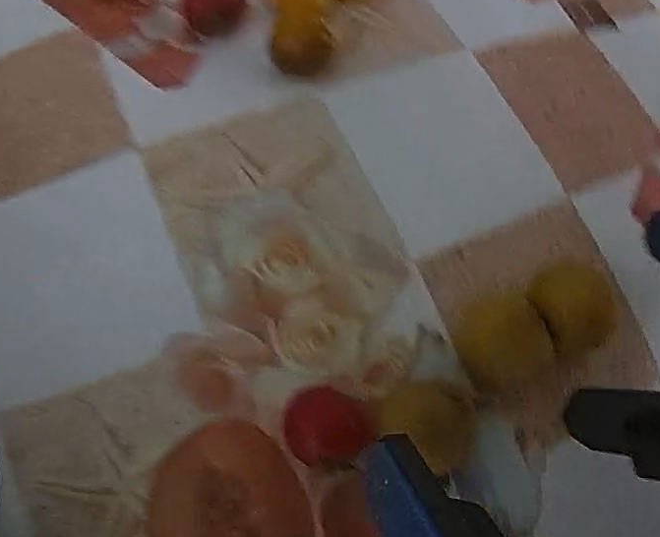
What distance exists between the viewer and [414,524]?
0.09 meters

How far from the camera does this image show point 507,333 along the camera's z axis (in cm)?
15.1

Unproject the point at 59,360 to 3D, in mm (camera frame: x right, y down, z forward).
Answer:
(-73, 26, 153)

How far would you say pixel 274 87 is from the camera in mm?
199

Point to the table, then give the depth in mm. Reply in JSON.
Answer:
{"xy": [422, 160], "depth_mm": 194}

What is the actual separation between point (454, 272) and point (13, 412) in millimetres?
133

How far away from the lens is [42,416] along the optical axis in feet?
0.48

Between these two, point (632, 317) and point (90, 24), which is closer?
point (632, 317)

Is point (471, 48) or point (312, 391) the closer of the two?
point (312, 391)

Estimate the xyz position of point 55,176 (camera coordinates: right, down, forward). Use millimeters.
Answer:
(-85, -30, 175)

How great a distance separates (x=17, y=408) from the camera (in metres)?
0.15

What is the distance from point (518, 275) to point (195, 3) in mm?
138

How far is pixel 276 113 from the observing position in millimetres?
194

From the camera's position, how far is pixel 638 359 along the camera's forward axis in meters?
0.18

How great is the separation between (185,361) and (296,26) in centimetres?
11.2

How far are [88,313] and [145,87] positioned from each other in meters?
0.08

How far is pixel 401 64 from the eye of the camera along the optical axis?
210mm

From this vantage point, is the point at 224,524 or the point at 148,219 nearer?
the point at 224,524
